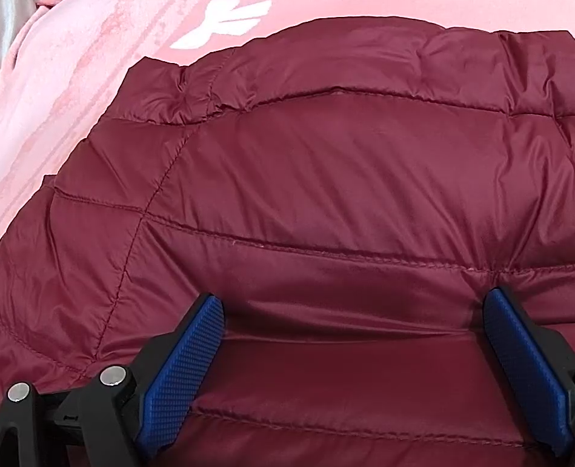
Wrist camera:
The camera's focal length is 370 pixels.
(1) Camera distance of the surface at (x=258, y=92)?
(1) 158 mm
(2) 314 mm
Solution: (1) 158 mm
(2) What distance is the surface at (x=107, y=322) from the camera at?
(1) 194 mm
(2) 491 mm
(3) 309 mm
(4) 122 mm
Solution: (4) 122 mm
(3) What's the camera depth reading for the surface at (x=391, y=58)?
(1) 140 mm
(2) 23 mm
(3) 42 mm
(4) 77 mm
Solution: (1) 140 mm
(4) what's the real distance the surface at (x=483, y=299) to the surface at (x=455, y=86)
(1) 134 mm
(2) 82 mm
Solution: (2) 82 mm
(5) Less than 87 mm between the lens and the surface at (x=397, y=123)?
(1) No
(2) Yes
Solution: (1) No
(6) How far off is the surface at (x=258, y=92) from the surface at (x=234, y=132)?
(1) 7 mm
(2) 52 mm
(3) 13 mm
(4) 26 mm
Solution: (4) 26 mm
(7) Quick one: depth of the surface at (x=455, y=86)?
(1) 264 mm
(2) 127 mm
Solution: (2) 127 mm
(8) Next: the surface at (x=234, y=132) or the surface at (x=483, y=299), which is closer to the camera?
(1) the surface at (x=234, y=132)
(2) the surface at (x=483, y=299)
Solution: (2) the surface at (x=483, y=299)
